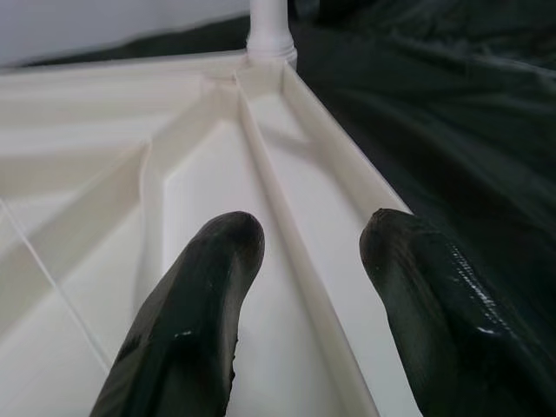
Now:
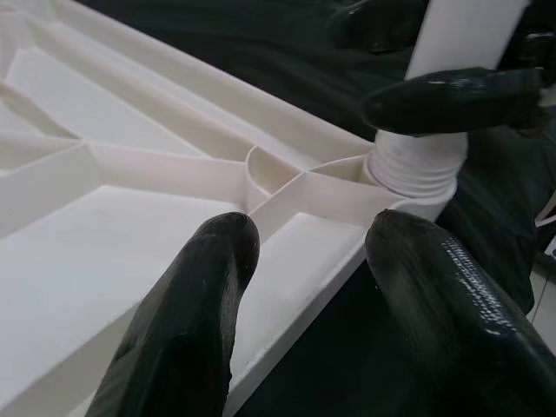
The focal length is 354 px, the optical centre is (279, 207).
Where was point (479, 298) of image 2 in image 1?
on the gripper
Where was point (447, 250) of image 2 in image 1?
on the gripper
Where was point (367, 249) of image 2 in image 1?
on the gripper
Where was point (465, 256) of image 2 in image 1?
on the gripper
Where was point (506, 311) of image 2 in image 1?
on the gripper
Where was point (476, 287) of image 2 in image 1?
on the gripper
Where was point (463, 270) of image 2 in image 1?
on the gripper
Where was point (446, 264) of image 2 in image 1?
on the gripper
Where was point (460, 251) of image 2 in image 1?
on the gripper
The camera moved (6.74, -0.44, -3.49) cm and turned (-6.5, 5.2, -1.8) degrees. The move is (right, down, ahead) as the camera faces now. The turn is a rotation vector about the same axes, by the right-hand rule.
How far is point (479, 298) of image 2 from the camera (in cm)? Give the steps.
Match in image 1: it moves with the camera, so can't triangulate
Depth by eye ≈ 5.9 cm
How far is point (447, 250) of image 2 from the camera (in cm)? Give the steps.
Match in image 1: it moves with the camera, so can't triangulate
Depth by eye ≈ 6.9 cm
